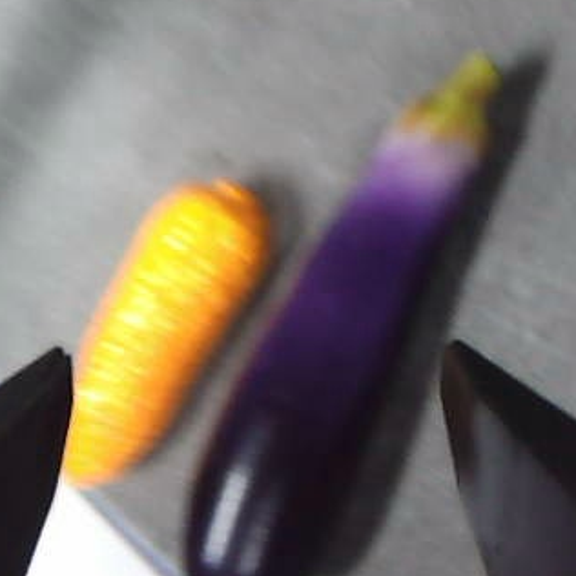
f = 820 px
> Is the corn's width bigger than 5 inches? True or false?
false
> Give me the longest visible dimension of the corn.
That's around 5.4 inches.
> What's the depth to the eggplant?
Somewhere near 10.1 inches.
